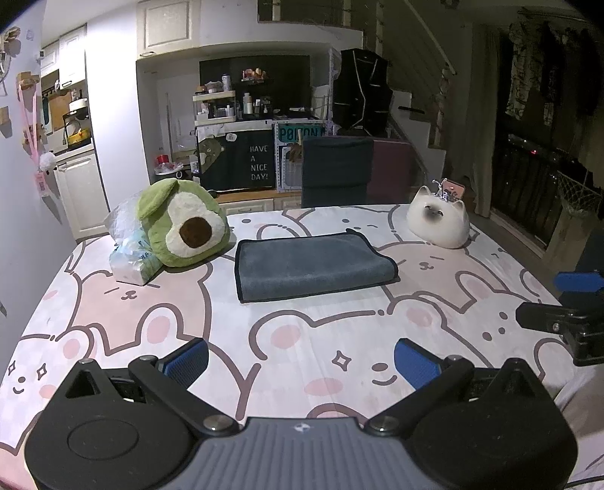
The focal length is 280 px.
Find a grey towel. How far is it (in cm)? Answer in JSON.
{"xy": [312, 266], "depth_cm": 54.1}
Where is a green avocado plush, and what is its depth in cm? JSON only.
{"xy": [181, 222], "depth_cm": 51.5}
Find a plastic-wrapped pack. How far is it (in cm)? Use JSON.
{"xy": [128, 249], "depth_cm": 47.6}
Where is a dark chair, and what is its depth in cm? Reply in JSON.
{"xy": [336, 172], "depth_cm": 133.8}
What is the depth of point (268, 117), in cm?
193.1
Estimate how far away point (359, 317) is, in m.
0.448
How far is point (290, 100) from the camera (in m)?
2.121
